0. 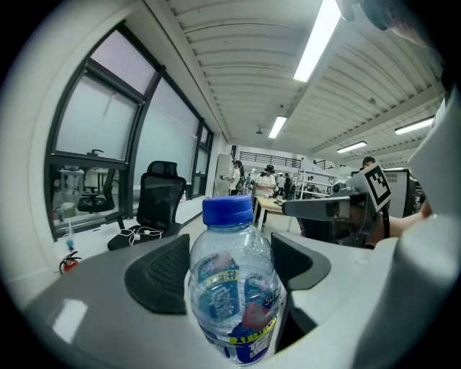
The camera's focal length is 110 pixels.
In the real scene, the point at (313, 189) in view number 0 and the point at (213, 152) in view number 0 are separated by 4.03 metres, point to point.
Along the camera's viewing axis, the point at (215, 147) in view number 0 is 3.67 metres out.
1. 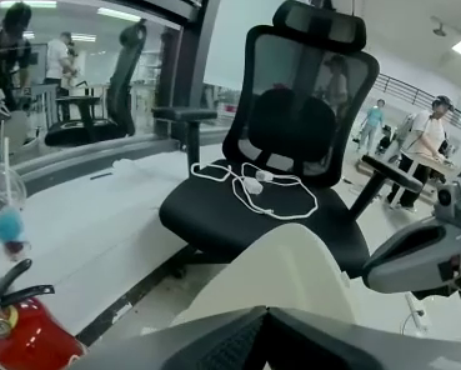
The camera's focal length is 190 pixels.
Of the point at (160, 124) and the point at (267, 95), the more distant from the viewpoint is the point at (160, 124).
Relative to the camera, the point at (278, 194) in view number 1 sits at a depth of 0.56 metres.
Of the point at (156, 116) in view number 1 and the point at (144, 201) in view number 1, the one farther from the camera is the point at (144, 201) in view number 1.
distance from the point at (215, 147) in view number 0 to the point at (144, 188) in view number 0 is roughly 3.01 metres
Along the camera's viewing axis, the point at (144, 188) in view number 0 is 0.98 metres out.
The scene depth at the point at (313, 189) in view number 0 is 3.60 metres.
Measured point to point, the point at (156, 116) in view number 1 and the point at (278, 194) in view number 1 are 0.38 metres apart.
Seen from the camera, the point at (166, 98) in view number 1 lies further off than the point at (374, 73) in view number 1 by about 0.37 metres.
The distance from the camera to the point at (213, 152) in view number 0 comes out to 3.67 metres.
